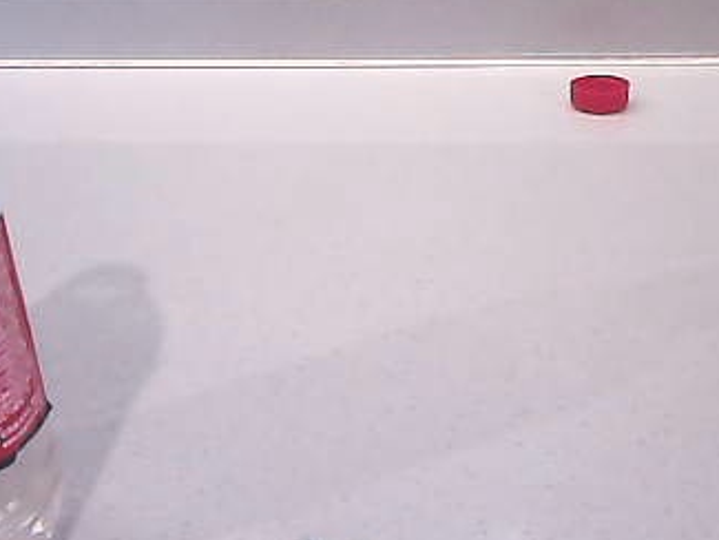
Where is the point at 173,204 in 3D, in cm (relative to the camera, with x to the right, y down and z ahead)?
(-8.5, -3.0, 46.9)

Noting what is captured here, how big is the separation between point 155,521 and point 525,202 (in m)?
0.23

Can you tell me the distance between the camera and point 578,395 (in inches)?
12.70

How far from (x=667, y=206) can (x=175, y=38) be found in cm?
35.4

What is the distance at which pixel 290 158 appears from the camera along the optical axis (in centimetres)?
51.2

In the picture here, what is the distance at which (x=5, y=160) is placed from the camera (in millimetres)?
527

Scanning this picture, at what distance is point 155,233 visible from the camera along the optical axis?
0.44 metres

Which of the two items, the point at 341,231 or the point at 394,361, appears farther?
the point at 341,231

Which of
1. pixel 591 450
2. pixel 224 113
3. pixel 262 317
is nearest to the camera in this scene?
pixel 591 450

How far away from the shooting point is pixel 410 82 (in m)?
0.61

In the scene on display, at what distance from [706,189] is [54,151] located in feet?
1.08

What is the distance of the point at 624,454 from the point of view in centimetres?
29.5

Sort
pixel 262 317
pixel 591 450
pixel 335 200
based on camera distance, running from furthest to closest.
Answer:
pixel 335 200 → pixel 262 317 → pixel 591 450

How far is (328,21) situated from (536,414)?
387 millimetres

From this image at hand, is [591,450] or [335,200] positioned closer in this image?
[591,450]

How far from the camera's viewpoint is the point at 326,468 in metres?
0.30

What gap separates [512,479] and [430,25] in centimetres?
40.2

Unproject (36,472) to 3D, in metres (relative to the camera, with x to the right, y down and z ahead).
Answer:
(-0.081, 0.050, 0.264)

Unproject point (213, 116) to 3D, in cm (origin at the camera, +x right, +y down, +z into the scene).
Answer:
(-8.3, -8.8, 57.5)

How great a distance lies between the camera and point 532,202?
45.1 cm

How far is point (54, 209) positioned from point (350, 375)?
200 mm

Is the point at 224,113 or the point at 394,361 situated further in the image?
the point at 224,113

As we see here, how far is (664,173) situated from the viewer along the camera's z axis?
1.543 feet
